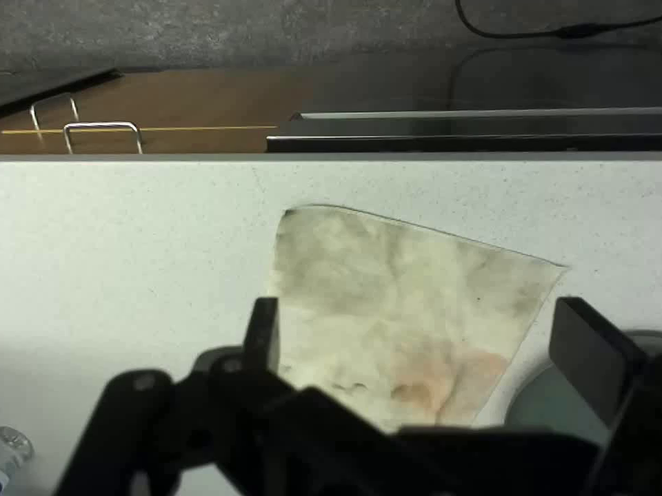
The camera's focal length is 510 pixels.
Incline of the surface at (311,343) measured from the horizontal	1 deg
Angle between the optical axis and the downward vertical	29 deg
